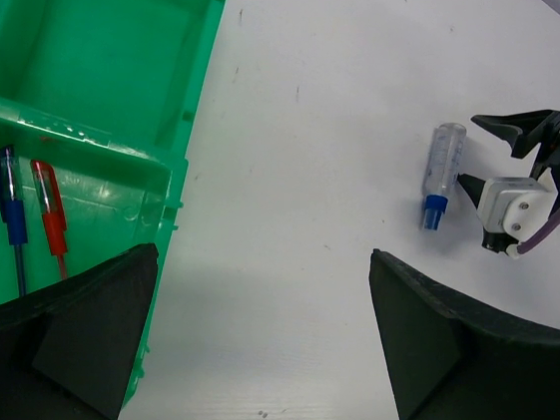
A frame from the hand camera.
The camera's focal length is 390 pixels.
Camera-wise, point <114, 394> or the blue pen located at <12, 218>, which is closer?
Point <114, 394>
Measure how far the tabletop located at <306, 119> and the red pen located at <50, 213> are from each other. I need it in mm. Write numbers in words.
Two hundred thirty-eight millimetres
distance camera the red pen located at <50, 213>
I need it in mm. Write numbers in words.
Two hundred sixty millimetres
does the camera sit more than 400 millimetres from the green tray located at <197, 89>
No
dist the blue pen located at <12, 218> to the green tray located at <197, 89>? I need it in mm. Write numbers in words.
One hundred forty-seven millimetres
